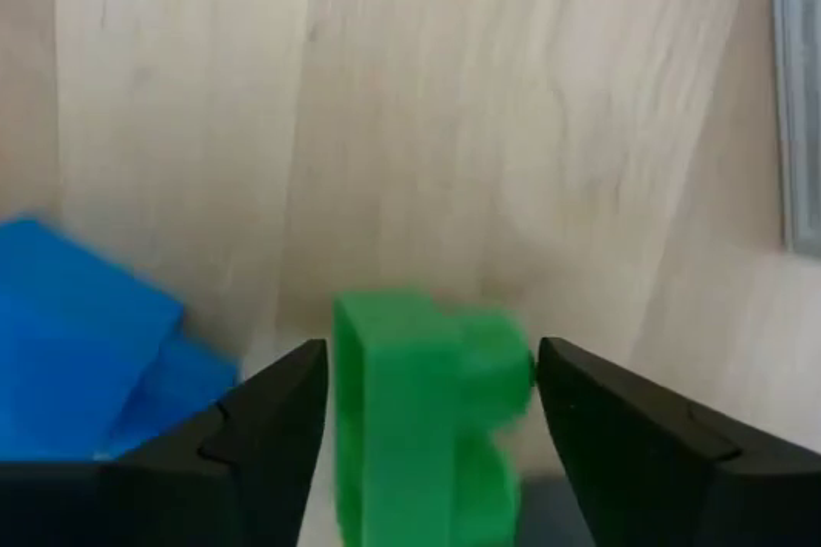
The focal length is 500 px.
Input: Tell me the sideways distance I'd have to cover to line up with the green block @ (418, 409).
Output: left 0.4 cm
